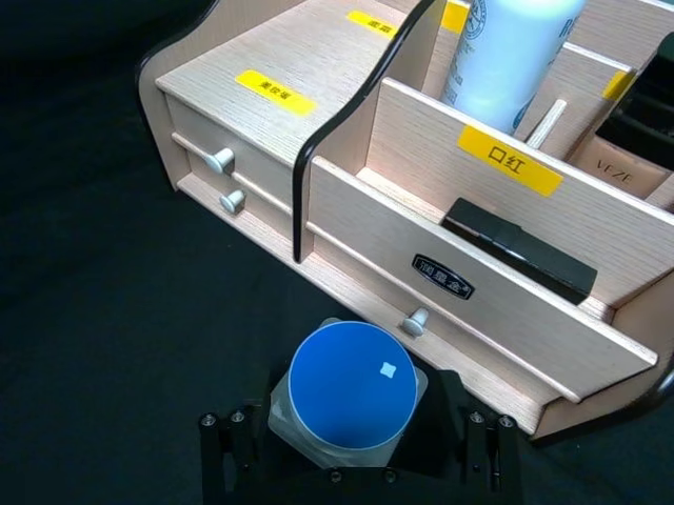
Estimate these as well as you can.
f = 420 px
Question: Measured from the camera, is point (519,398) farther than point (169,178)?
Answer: No.

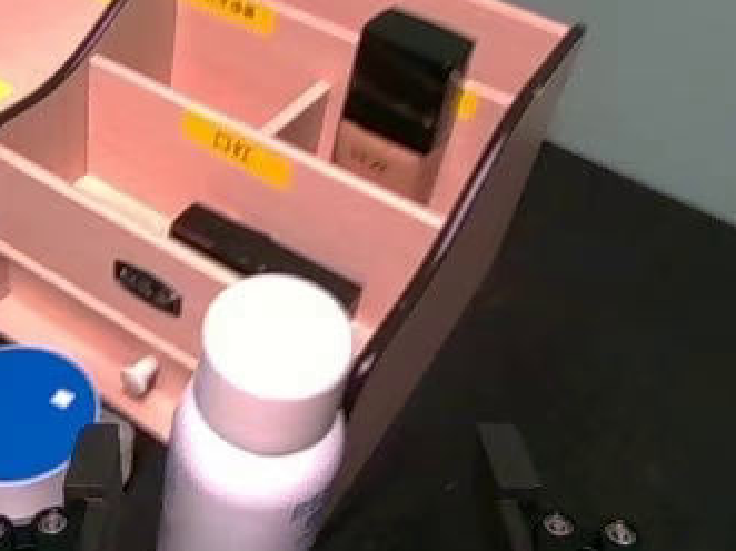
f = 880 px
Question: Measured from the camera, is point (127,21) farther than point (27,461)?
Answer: Yes.

